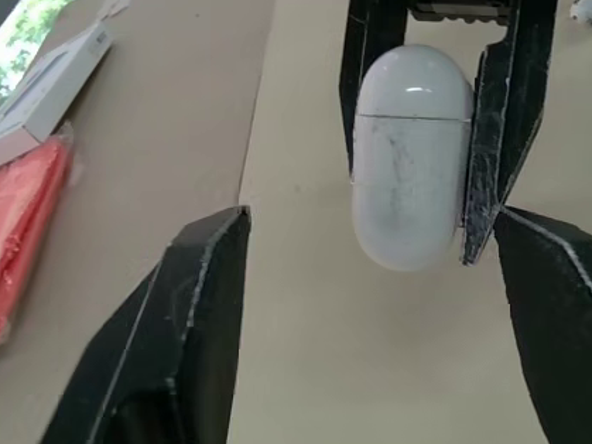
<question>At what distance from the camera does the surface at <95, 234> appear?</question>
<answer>~38.4 centimeters.</answer>
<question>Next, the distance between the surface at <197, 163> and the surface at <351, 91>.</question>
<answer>~23.9 centimeters.</answer>
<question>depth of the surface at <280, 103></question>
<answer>~35.1 centimeters.</answer>
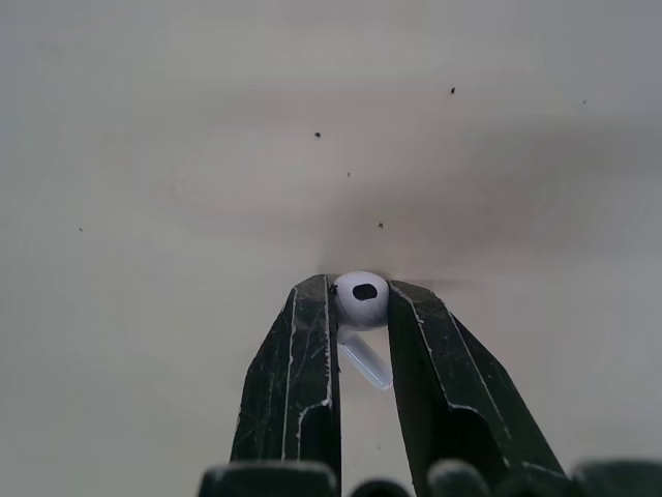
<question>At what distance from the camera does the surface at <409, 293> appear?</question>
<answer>~8.7 centimeters.</answer>
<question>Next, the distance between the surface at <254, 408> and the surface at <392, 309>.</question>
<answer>~4.2 centimeters.</answer>
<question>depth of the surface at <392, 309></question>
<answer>~9.2 centimeters.</answer>
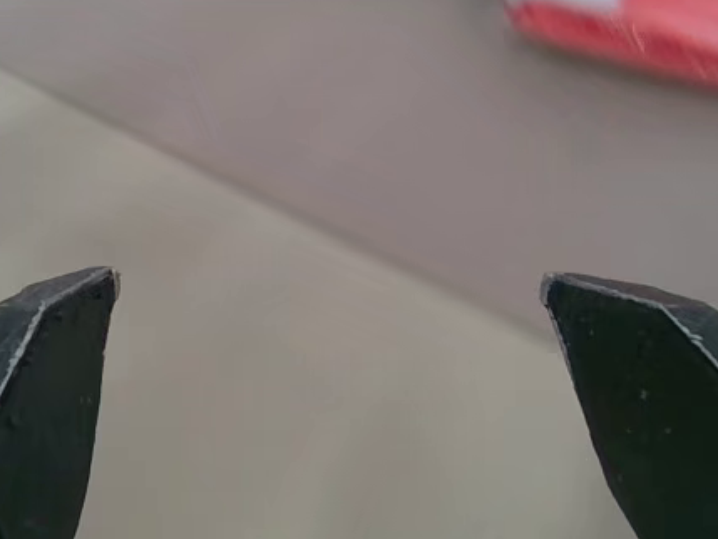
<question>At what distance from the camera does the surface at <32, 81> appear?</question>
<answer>~29.8 centimeters.</answer>
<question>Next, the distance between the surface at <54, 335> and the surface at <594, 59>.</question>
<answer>~31.6 centimeters.</answer>
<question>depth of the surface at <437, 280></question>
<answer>~24.0 centimeters.</answer>
